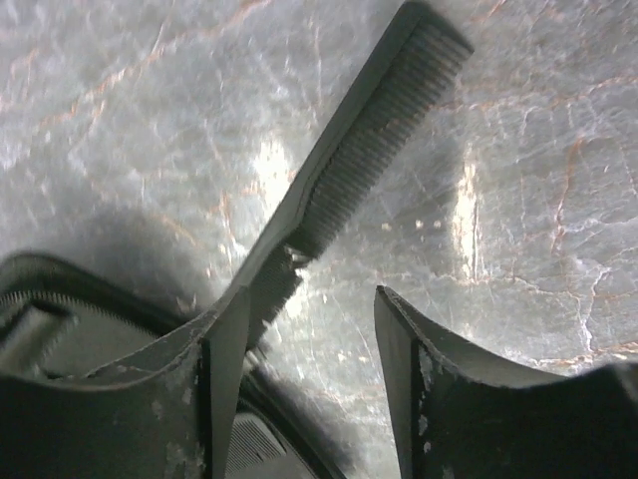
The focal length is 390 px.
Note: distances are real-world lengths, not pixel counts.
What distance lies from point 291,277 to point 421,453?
0.10 meters

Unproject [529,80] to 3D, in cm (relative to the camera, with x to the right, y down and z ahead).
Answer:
(7.4, -5.5, 13.4)

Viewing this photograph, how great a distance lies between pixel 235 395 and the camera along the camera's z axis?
0.413 ft

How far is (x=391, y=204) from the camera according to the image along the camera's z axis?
16.0cm

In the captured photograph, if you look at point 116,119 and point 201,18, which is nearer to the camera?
point 201,18

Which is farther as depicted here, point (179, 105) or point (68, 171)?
point (68, 171)

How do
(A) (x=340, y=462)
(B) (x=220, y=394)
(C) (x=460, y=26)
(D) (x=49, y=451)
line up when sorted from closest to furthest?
1. (D) (x=49, y=451)
2. (B) (x=220, y=394)
3. (C) (x=460, y=26)
4. (A) (x=340, y=462)

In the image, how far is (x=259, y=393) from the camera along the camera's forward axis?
201mm

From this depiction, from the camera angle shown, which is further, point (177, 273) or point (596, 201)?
point (177, 273)

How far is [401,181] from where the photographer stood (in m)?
0.15

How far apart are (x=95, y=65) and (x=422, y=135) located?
139 millimetres

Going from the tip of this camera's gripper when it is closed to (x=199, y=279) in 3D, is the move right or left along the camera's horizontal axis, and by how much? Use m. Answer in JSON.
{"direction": "left", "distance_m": 0.056}

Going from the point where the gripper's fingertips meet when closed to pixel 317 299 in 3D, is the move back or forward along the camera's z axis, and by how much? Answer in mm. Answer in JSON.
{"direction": "forward", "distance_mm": 34}

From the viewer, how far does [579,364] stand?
0.17 metres

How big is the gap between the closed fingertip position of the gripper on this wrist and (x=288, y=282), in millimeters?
36

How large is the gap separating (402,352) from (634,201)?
0.355 feet

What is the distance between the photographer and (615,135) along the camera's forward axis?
13.5 cm

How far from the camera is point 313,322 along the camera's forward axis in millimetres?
188

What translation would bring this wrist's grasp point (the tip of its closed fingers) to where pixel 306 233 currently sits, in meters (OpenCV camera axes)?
(-0.003, -0.024, 0.023)

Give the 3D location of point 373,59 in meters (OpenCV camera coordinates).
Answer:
(0.020, -0.065, 0.139)

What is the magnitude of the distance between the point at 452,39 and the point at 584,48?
43mm

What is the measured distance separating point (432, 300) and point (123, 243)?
0.497 feet

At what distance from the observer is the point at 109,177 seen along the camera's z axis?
0.18 meters

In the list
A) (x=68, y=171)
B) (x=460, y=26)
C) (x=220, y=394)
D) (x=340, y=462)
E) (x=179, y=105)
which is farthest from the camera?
(x=340, y=462)

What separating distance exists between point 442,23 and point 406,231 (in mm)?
77

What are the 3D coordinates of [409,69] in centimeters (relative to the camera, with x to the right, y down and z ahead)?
(3.3, -6.2, 14.0)

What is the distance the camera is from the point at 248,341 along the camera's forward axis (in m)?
0.20
